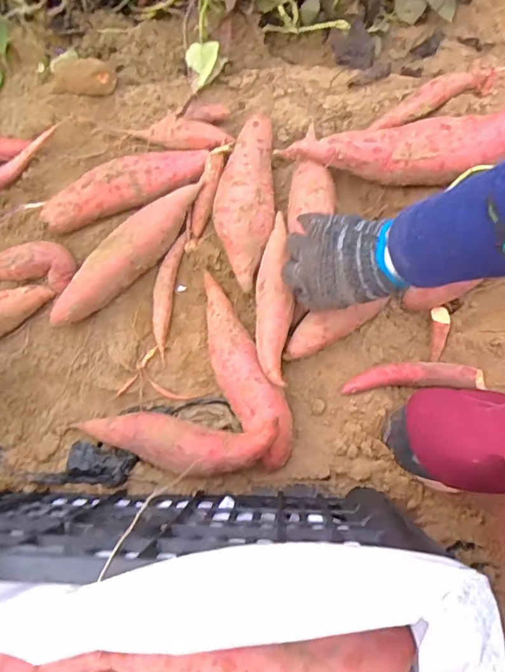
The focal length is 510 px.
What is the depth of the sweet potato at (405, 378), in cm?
58.3
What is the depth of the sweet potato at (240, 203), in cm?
62.1
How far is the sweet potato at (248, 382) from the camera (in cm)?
57.1
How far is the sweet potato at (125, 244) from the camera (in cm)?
60.9
